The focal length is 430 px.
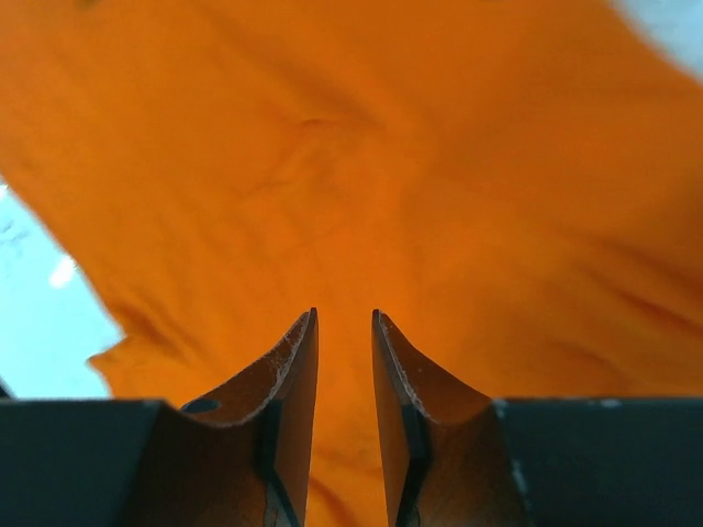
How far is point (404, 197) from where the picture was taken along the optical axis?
0.198 meters

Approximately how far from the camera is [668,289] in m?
0.173

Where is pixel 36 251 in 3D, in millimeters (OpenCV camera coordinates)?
(-227, -9, 308)

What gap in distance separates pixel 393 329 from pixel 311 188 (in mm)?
112

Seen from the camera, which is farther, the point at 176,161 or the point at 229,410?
the point at 176,161

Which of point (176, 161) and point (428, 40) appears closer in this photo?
point (428, 40)

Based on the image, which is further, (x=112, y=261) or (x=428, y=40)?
(x=112, y=261)

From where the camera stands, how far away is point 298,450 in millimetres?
96

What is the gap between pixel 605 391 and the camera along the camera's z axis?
0.191 metres

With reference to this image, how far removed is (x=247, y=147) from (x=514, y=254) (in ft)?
0.469

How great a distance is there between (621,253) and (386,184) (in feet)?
0.337

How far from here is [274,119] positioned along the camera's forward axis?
0.215 meters

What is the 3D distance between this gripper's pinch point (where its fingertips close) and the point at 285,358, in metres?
0.048

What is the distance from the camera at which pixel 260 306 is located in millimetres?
248

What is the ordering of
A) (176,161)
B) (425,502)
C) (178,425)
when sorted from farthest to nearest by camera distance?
(176,161)
(425,502)
(178,425)

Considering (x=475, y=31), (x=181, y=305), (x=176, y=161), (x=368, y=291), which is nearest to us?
(x=475, y=31)

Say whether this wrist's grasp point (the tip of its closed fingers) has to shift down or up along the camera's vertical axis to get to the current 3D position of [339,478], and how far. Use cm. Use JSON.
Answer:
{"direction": "down", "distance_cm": 10.8}

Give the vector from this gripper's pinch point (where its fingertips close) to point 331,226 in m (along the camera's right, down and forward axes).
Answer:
(-0.007, -0.040, 0.070)

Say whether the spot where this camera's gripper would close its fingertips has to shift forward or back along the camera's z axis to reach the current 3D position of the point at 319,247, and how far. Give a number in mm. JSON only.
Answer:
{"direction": "forward", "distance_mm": 75}

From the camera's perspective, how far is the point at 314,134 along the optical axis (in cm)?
20.9

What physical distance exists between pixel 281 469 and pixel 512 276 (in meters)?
0.146

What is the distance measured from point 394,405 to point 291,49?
17.8 centimetres

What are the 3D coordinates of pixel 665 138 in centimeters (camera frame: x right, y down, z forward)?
(11.7, -4.7, 15.8)

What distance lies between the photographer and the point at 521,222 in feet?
0.600

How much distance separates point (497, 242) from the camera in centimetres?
18.9

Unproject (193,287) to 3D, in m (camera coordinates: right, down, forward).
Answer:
(-0.095, 0.014, 0.262)

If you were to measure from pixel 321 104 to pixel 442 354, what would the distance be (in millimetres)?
134
